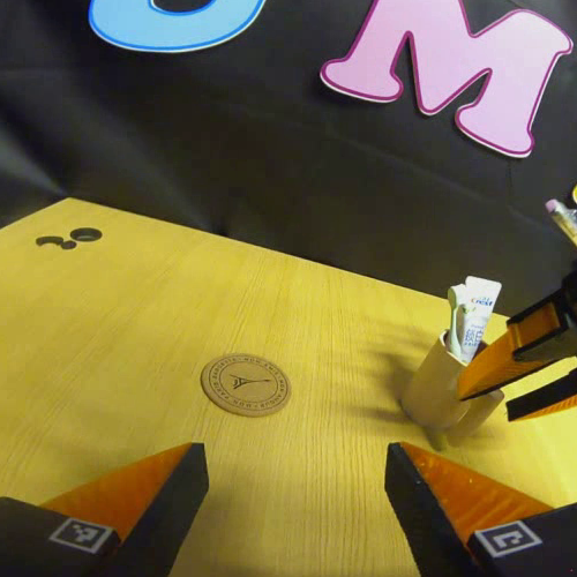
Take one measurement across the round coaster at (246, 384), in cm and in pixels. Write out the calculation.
Physical span ≈ 8.8 cm
Edge pixels: (202, 385), (290, 385)
Span in the image = 290 - 202 = 88 px
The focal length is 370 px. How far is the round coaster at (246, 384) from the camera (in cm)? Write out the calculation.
Depth = focal length · physical span / span in the image = 370 · 8.8 / 88 = 37.0 cm
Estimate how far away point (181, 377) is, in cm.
33.3
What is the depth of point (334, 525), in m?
0.227
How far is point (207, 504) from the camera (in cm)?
21.9
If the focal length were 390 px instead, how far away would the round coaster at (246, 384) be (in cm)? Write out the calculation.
Depth = focal length · physical span / span in the image = 390 · 8.8 / 88 = 39.0 cm
